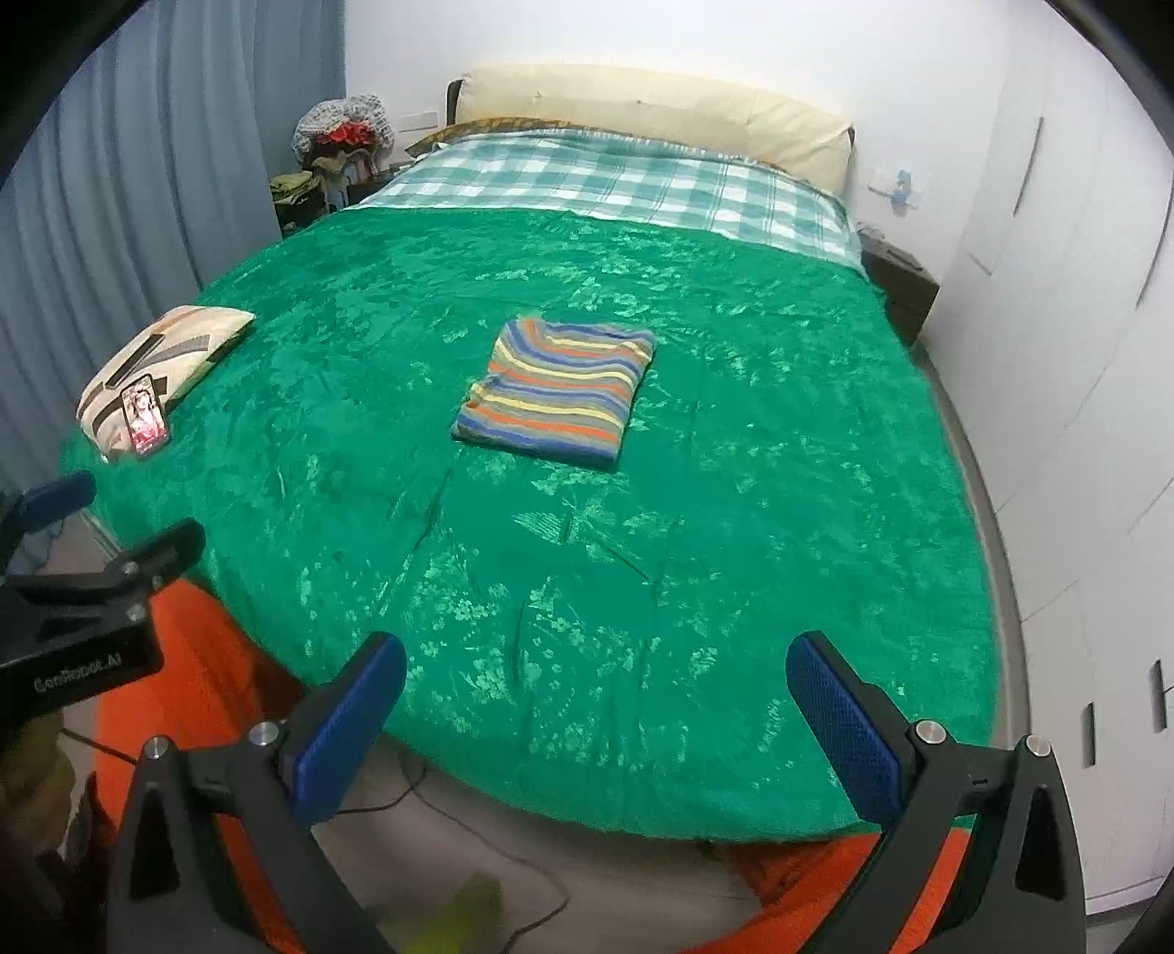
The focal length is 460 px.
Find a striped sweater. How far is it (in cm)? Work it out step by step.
Position in the image: (556, 392)
Edges: (488, 372), (631, 401)
Size in pixels = √((631 - 488)² + (401 - 372)²) = 146 px
Actual size ≈ 18.0 cm
Distance = focal length · actual size / size in pixels = 460 · 18.0 / 146 = 56.7 cm
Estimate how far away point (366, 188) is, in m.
1.624
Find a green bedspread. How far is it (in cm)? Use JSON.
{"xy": [596, 630], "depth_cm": 37.1}
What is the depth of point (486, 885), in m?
0.556
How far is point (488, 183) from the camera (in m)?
1.254
